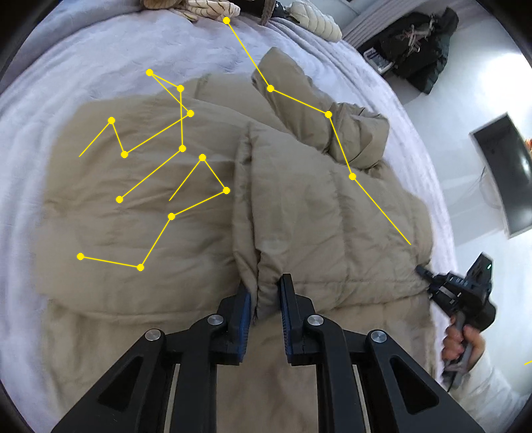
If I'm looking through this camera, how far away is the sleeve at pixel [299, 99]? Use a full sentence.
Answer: From where the picture was taken, the sleeve at pixel [299, 99] is about 18.8 cm away.
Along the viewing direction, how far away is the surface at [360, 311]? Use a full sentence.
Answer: From the look of it, the surface at [360, 311] is 18.4 cm from the camera.
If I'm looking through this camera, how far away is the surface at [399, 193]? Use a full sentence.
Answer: The camera sees the surface at [399, 193] at a depth of 25.9 cm.
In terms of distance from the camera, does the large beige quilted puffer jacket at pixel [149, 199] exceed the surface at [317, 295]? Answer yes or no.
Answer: no
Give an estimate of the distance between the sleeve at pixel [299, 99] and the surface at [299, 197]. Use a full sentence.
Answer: distance from the sleeve at pixel [299, 99] to the surface at [299, 197] is roughly 12.6 cm
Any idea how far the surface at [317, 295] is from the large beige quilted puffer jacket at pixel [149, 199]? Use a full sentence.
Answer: Between the surface at [317, 295] and the large beige quilted puffer jacket at pixel [149, 199], the distance is 13.7 cm.
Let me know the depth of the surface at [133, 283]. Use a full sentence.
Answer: Along the camera's viewing axis, the surface at [133, 283] is 10.1 cm out.
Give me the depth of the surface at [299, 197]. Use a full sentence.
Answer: The distance between the camera and the surface at [299, 197] comes out to 14.1 cm.
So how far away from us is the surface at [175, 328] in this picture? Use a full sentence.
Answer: The depth at the surface at [175, 328] is 10.6 cm.
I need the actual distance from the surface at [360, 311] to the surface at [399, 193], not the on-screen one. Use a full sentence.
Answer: The actual distance between the surface at [360, 311] and the surface at [399, 193] is close to 18.8 cm.
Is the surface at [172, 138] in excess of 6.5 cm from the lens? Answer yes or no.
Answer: yes
